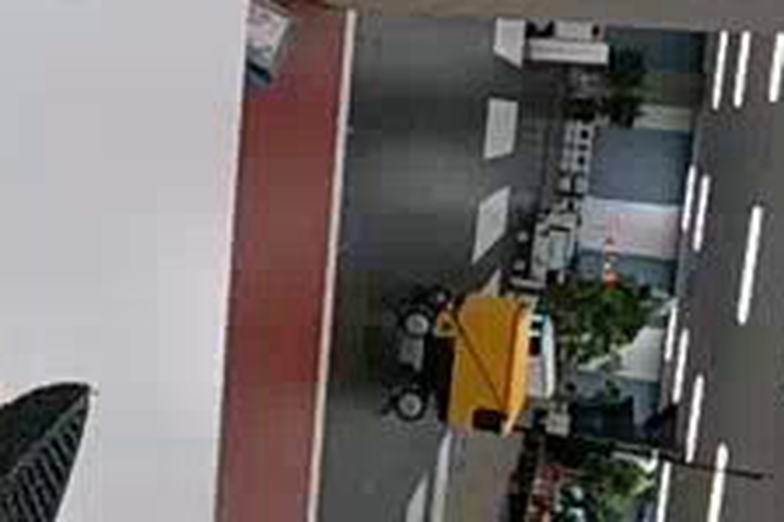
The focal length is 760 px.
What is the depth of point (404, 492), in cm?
515.6
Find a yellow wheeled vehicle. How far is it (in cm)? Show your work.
Position in the image: (463, 376)
Opposite edges: (452, 427), (471, 295)
Span in the image = √((471 - 452)² + (427 - 295)²) = 133 px
Physical span ≈ 76.1 cm
Depth = focal length × physical span / span in the image = 760 × 76.1 / 133 = 434.9 cm
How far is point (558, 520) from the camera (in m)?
11.495
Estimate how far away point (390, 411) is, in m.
4.563
